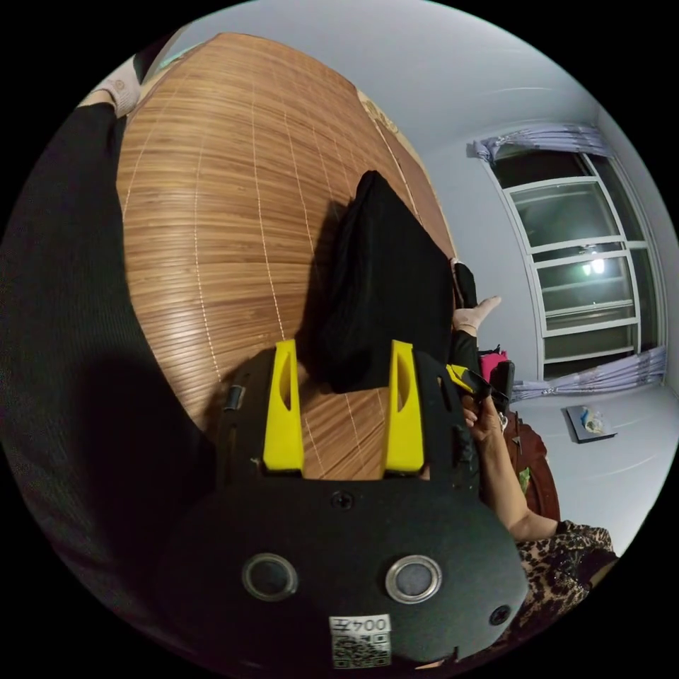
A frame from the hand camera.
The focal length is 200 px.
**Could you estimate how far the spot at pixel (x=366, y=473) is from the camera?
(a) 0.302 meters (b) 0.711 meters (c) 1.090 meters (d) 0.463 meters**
(a)

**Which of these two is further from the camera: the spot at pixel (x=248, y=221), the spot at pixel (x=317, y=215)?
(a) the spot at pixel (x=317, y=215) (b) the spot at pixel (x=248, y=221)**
(a)

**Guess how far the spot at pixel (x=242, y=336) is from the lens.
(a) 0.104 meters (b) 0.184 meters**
(b)

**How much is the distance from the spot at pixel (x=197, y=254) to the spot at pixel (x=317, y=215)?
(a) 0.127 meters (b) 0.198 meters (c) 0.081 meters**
(b)

